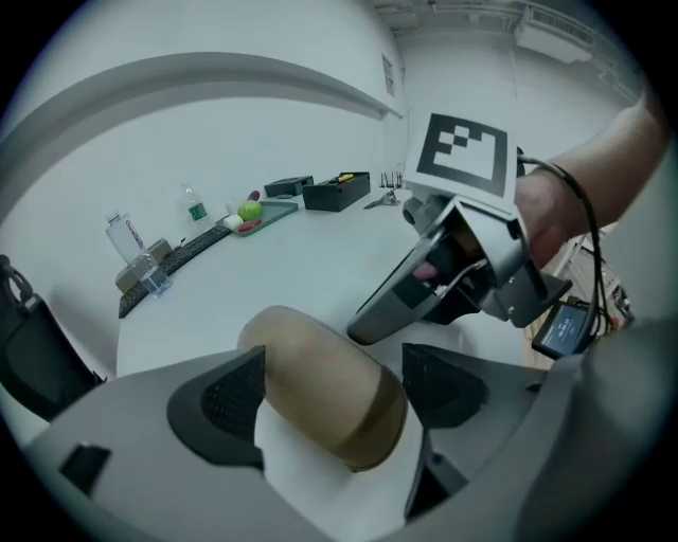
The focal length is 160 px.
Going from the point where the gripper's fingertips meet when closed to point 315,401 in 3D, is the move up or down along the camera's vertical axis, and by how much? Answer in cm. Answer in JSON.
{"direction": "down", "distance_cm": 3.0}

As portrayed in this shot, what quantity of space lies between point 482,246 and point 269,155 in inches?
40.24

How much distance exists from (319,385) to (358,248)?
9.95 inches

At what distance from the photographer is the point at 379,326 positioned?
0.379 ft

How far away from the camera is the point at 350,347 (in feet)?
0.410

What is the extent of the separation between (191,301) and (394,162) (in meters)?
2.924

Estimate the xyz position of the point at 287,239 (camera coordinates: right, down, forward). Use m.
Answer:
(-0.121, -0.072, 0.376)

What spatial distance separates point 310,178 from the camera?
2.521ft

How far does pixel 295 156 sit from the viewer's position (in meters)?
0.878

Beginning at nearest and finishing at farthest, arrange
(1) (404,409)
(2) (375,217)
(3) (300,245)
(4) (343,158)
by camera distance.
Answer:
(1) (404,409), (3) (300,245), (2) (375,217), (4) (343,158)

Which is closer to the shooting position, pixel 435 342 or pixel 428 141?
pixel 428 141

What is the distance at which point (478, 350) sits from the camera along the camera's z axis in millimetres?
129

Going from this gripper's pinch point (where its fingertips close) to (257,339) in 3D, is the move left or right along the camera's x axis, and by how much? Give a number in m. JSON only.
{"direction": "left", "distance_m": 0.076}

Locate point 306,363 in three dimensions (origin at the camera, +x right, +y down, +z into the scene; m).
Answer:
(-0.021, 0.065, 0.099)

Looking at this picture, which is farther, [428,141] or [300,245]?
[300,245]

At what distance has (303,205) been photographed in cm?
57.4

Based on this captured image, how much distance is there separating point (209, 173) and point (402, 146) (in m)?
2.845

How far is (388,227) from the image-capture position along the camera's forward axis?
0.362 m

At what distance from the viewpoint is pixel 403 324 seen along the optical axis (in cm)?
11.2

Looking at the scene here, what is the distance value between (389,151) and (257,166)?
82.94 inches

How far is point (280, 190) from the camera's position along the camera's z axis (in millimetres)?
748

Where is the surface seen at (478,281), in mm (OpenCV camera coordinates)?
(126, 10, 116)

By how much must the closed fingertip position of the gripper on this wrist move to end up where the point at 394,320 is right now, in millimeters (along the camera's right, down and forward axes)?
(35, -15, 3)

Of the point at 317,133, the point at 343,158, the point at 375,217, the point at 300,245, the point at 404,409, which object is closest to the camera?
the point at 404,409

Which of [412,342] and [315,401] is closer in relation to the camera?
[315,401]

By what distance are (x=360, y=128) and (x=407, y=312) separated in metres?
1.927

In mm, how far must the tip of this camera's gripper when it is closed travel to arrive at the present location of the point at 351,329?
14
